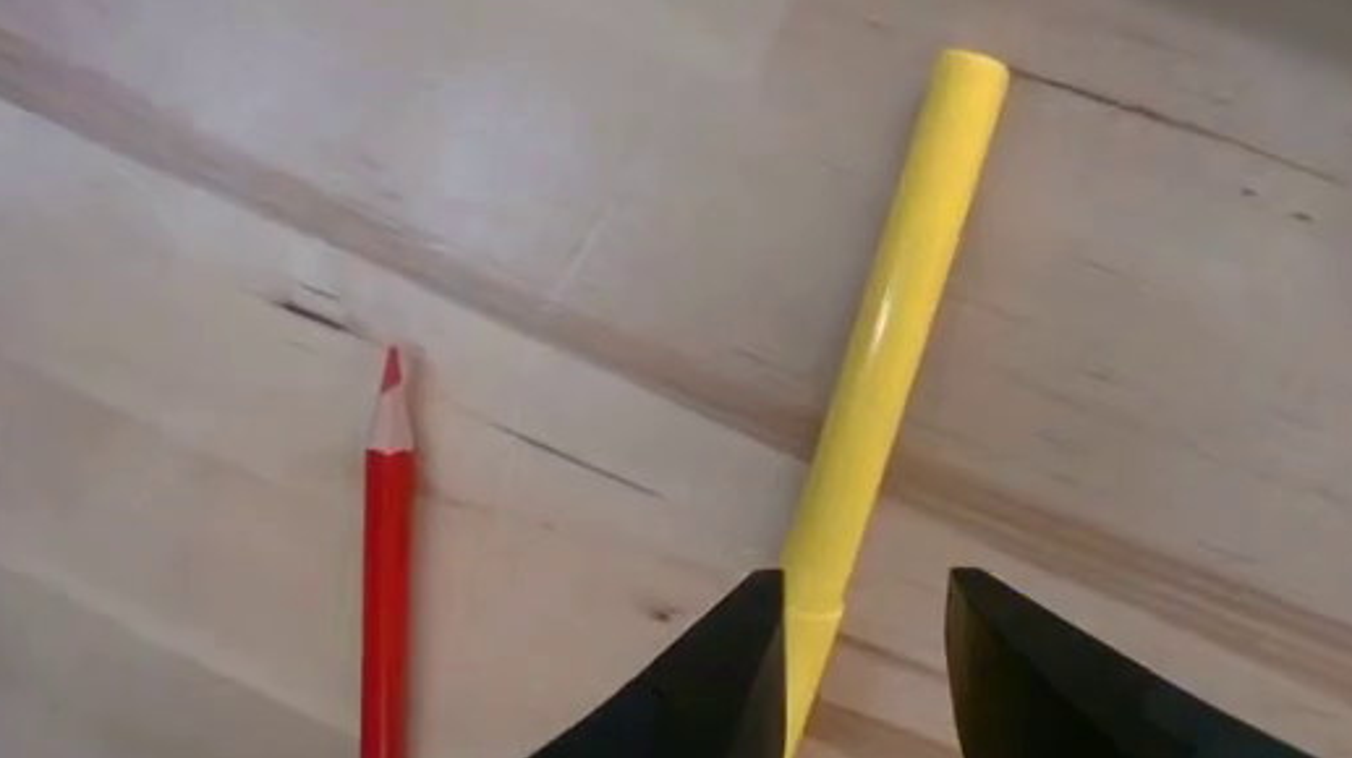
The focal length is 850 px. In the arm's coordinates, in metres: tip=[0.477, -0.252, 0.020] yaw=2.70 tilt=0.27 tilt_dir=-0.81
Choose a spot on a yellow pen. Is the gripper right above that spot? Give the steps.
Yellow pen: pixel (877, 369)
Going straight down, the gripper lands at: (896, 548)
Error right in the image ≈ -0.003 m
Error up in the image ≈ 0.027 m
Image right, in the arm's axes = (cos(yaw), sin(yaw)) = (cos(2.70), sin(2.70)) = (-0.904, 0.427)
Image up, in the arm's axes = (-sin(yaw), cos(yaw)) = (-0.427, -0.904)
Move = error right × image right + error up × image up = -0.003 × (-0.904, 0.427) + 0.027 × (-0.427, -0.904) = (-0.009, -0.026) m
New position = tip + move = (0.477, -0.252) + (-0.009, -0.026) = (0.468, -0.278) m
Length of the move = √((-0.009)² + (-0.026)²) = 0.028 m
Lined up (within 0.02 m)? 0.028 ≥ 0.02, so no
